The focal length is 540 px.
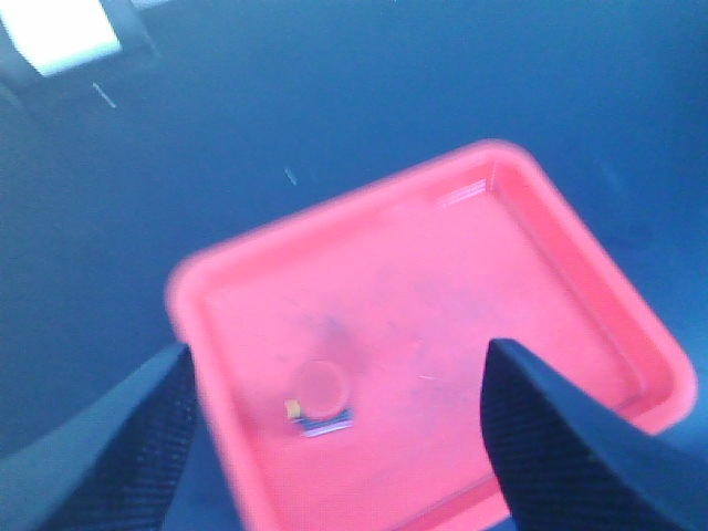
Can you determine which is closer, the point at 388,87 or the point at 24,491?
the point at 24,491

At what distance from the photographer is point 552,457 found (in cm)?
8.9

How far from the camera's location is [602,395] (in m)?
0.423

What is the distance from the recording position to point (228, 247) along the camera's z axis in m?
0.468

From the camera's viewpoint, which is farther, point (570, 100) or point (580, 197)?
point (570, 100)

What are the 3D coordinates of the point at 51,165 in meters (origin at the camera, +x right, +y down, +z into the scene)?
(-0.293, -0.077, 0.552)

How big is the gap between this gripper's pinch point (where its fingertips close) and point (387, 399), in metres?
0.318

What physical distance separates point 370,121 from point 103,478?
528mm

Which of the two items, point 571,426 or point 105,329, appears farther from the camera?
point 105,329

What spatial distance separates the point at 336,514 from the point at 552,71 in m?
0.502

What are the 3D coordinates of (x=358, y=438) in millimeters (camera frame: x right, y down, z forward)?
(13, 147, 409)

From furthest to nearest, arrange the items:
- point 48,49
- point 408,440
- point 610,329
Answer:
1. point 48,49
2. point 610,329
3. point 408,440

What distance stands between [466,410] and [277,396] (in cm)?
14.6

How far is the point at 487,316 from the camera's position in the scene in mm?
457

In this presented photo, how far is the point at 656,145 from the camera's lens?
55.2 cm

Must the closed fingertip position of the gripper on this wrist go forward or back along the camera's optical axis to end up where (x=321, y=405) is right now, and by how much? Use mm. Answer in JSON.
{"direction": "forward", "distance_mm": 228}

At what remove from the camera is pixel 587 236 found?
1.509 feet

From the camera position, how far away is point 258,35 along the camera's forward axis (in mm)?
644

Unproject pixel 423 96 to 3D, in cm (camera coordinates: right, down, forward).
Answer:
(8.8, -15.8, 59.1)

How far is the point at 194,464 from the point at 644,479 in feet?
1.285

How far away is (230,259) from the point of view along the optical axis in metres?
0.458

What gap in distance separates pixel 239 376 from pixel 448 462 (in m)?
0.172

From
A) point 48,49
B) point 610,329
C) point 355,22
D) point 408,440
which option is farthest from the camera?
point 355,22

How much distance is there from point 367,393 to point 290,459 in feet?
0.248

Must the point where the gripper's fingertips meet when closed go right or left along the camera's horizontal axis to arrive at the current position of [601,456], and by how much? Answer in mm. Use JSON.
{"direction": "right", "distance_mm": 35}

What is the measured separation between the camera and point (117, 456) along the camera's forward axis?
0.262 ft

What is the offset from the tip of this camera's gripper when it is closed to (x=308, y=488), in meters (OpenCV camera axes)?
(-0.025, 0.147, 0.272)
